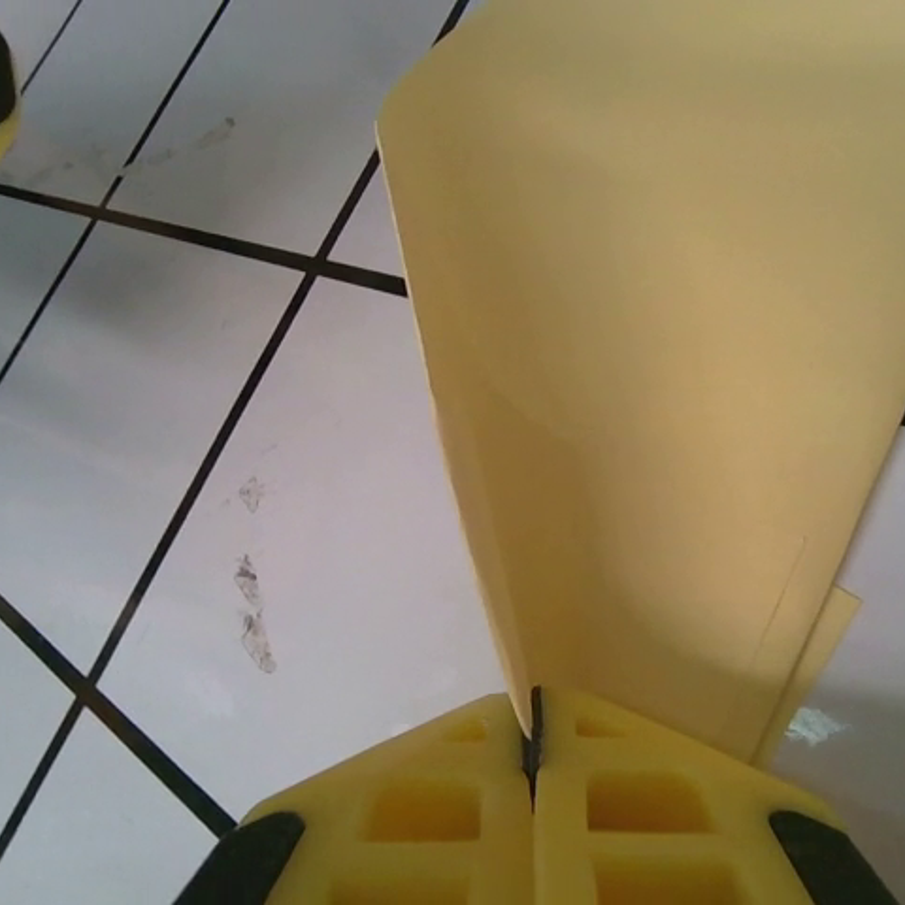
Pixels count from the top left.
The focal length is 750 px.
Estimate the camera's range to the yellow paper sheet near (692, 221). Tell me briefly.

Close to 121 mm.

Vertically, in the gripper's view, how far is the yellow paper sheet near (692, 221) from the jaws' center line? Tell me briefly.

53 mm up in the tool frame.

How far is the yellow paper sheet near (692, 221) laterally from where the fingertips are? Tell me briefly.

Approximately 26 mm to the right.

